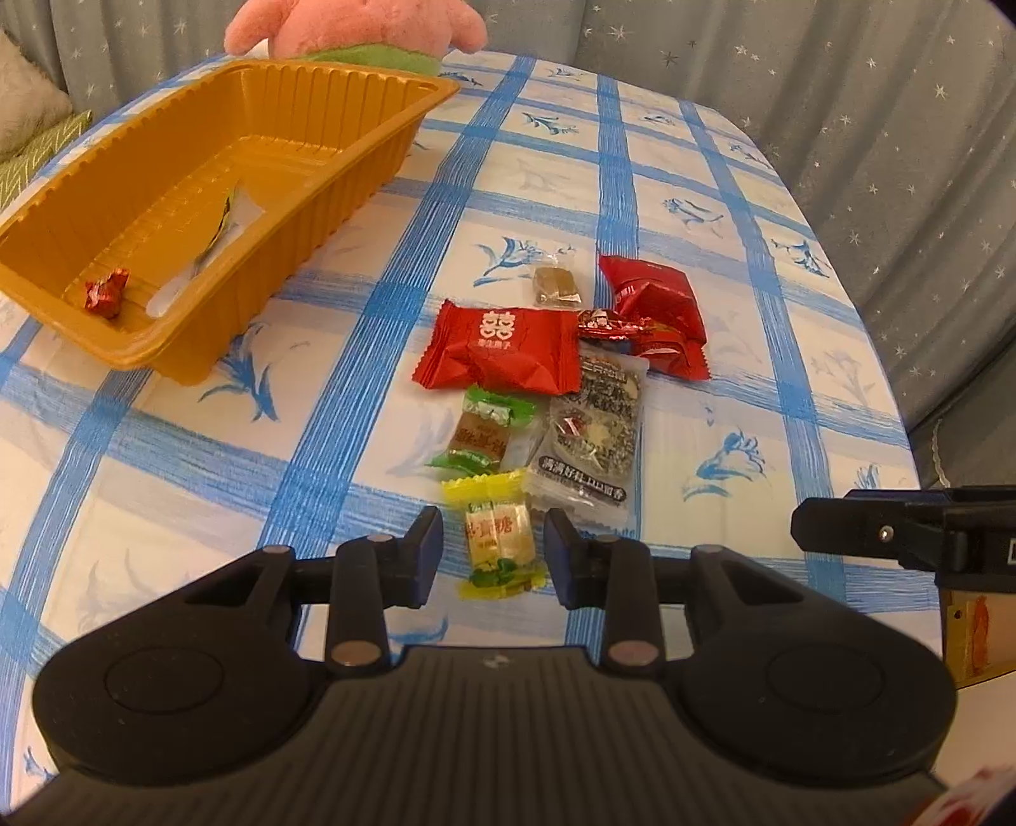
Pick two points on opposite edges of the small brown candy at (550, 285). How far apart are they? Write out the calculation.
True size ≈ 2.4 cm
Edges: (532, 283), (578, 290)
Size in the image = √((578 − 532)² + (290 − 283)²) = 47 px
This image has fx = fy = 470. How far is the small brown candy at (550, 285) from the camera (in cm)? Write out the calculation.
Distance from the camera = focal length × true size ÷ size in the image = 470 × 2.4 ÷ 47 = 24.0 cm
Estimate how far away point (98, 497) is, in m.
0.149
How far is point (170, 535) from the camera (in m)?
0.149
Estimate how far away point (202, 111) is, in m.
0.263
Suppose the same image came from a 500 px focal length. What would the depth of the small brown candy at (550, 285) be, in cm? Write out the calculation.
Distance from the camera = focal length × true size ÷ size in the image = 500 × 2.4 ÷ 47 = 25.5 cm
